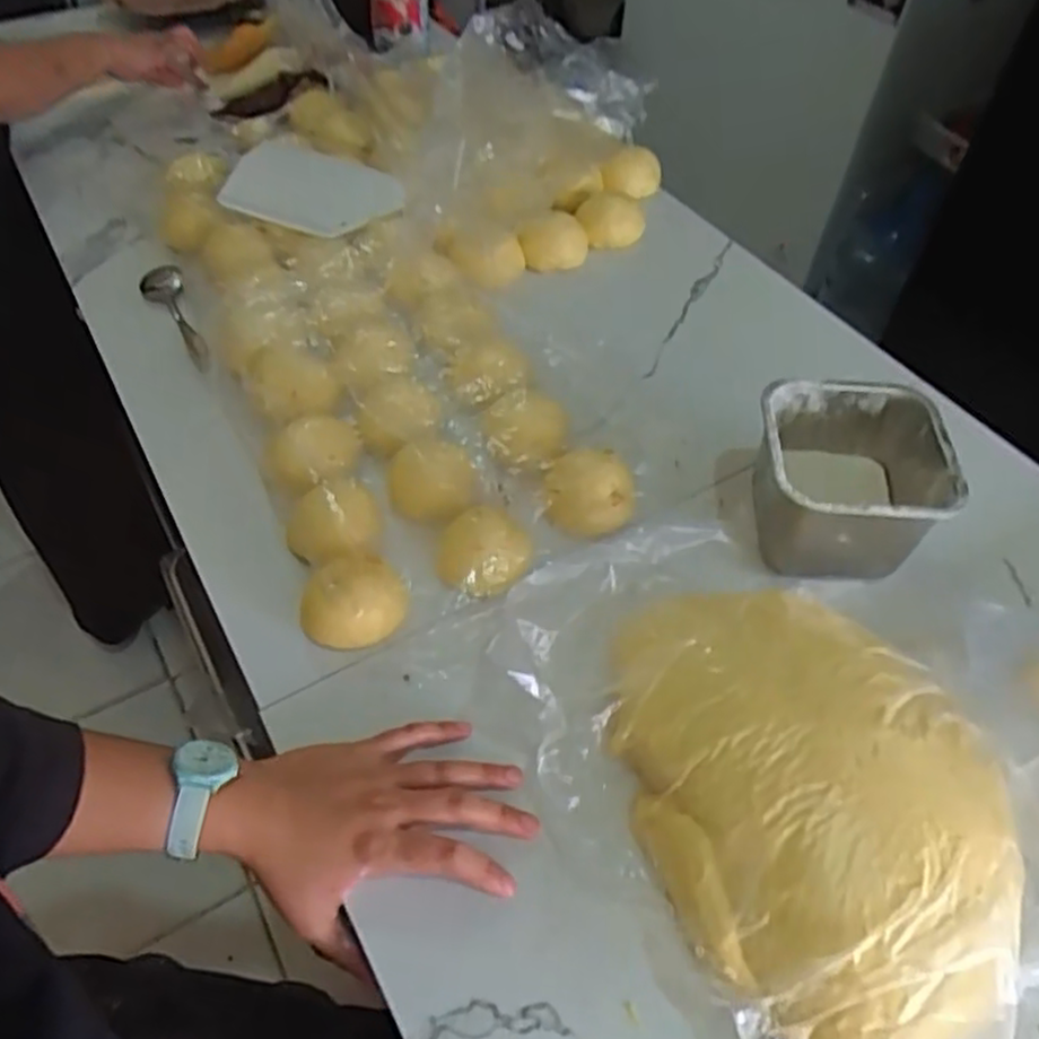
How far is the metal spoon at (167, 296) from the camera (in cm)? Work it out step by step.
Opposite edges: (163, 265), (200, 371)
Physical size across the view ≈ 10.1 cm
Size in pixels = √((200 − 163)² + (371 − 265)²) = 112 px
Focal length ≈ 810 px
Distance from the camera = focal length × physical size / size in pixels = 810 × 10.1 / 112 = 73.0 cm
